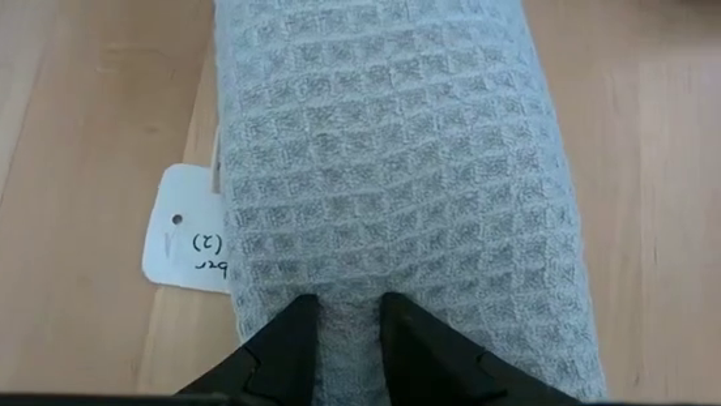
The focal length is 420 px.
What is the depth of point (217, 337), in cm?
10.4
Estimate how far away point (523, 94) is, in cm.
10.5
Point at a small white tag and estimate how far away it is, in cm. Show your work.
Position in the image: (191, 246)
Edges: (181, 163), (186, 287)
Size in pixels = sqrt((186 - 181)^2 + (287 - 163)^2) = 124 px
True size: about 3.2 cm
Distance = focal length * true size / size in pixels = 420 * 3.2 / 124 = 10.8 cm
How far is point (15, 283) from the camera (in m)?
0.103
